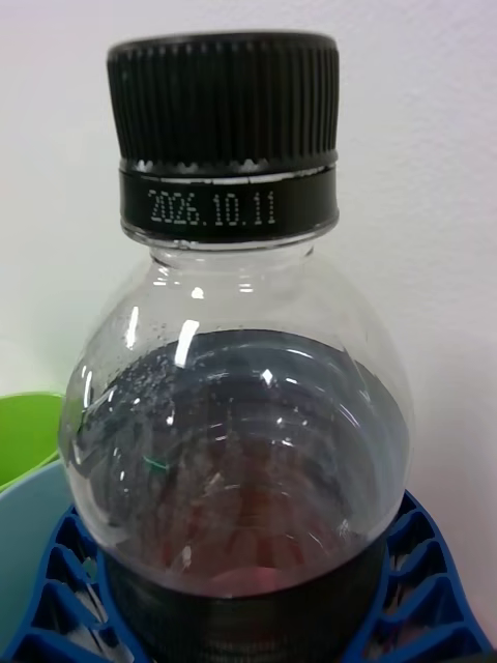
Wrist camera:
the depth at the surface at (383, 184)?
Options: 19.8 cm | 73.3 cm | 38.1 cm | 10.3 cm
19.8 cm
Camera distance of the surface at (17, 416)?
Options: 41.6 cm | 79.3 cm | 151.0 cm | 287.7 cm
41.6 cm
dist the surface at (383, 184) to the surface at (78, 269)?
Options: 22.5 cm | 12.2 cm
22.5 cm
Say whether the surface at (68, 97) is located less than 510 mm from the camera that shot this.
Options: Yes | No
Yes
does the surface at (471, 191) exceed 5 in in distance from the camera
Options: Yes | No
Yes
